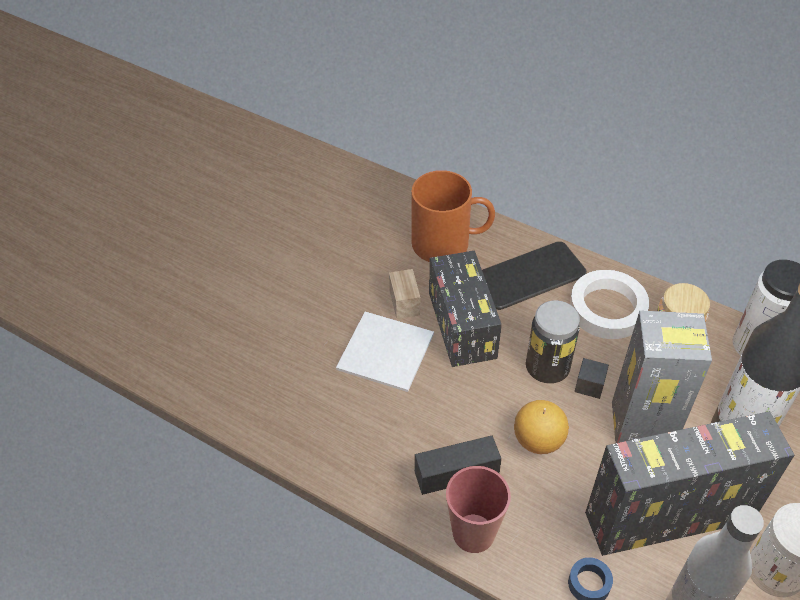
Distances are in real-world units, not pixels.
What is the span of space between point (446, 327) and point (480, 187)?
4.202ft

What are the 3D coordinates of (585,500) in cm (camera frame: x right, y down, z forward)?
(23.0, 24.9, 115.4)

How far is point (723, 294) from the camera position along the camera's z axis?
7.386 feet

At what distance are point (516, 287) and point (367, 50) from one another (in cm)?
172.6

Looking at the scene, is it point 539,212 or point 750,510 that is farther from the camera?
point 539,212

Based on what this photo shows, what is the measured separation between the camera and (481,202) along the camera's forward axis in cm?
136.0

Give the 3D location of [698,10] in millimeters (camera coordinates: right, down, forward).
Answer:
(966, -937, 3012)

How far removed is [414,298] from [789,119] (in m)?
1.814

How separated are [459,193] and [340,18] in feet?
5.893

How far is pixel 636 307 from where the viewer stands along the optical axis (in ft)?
4.324

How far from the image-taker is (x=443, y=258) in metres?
1.306

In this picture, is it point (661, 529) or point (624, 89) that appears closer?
point (661, 529)

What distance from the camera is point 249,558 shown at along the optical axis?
1.833m

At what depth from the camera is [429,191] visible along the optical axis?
140.1 centimetres

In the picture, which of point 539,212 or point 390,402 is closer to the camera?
point 390,402

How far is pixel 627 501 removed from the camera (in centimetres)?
100.3

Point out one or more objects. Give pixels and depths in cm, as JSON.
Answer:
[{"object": "box", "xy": [660, 374], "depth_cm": 107.4}, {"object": "block", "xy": [452, 460], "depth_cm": 114.2}]

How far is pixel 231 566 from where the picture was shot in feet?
5.979
